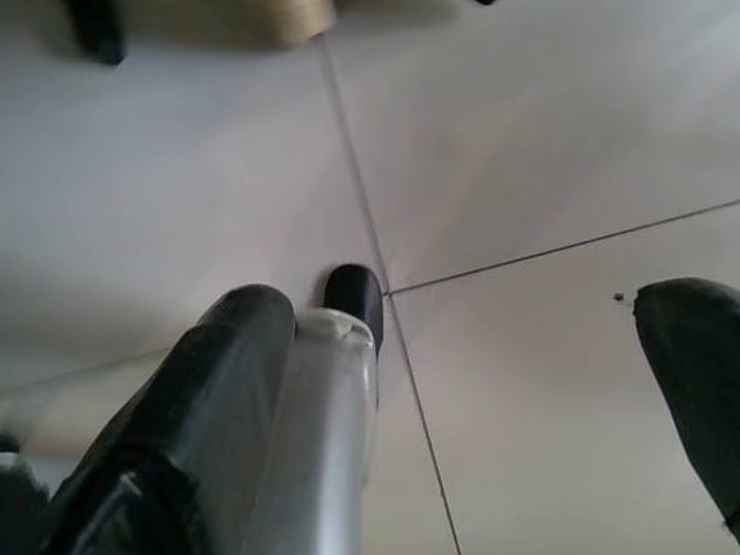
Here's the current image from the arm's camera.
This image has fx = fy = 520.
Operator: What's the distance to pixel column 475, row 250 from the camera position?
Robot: Roughly 0.625 metres from the viewpoint.
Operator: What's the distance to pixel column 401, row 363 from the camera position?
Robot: Roughly 0.634 metres from the viewpoint.
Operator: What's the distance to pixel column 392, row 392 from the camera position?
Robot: Roughly 0.641 metres from the viewpoint.
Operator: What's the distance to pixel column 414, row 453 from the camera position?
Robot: Roughly 0.647 metres from the viewpoint.
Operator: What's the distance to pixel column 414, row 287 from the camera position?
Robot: Roughly 0.631 metres from the viewpoint.
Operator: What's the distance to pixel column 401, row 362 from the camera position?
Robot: Roughly 0.634 metres from the viewpoint.
